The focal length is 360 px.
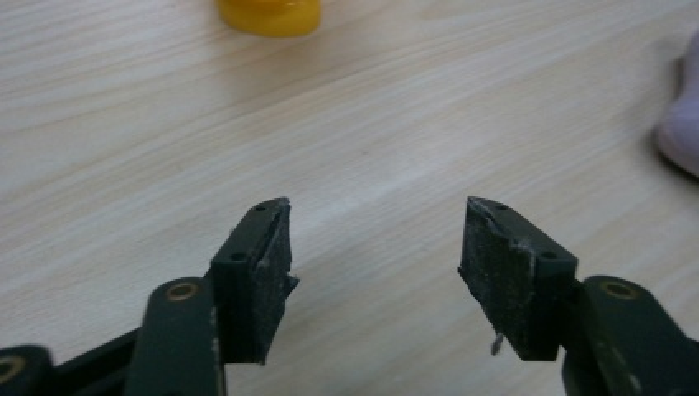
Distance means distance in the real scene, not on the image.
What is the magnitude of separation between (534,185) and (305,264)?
0.337 ft

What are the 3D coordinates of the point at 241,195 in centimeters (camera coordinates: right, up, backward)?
(-4.1, 0.1, -13.8)

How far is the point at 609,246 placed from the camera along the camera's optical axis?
144 millimetres

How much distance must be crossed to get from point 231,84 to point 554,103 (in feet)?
0.500

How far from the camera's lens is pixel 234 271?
6.7 centimetres

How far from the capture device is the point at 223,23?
0.559 feet

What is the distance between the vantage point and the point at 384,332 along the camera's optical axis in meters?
0.124

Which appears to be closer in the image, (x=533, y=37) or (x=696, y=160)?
(x=696, y=160)

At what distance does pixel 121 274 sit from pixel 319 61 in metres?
0.120

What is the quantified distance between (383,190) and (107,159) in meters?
0.108

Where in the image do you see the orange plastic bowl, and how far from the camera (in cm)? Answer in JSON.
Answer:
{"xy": [267, 15], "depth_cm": 16.0}

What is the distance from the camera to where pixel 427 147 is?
15.5cm

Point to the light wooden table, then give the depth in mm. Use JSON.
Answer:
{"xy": [167, 124], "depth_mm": 147}

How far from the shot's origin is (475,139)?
0.522 feet

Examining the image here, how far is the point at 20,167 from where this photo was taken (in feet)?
0.435

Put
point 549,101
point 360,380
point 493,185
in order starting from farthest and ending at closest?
point 549,101 → point 493,185 → point 360,380

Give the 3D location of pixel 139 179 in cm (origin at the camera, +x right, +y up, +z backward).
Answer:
(-8.0, 0.7, -13.6)

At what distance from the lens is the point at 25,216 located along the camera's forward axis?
12.6cm

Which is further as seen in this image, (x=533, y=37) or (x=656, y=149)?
(x=533, y=37)
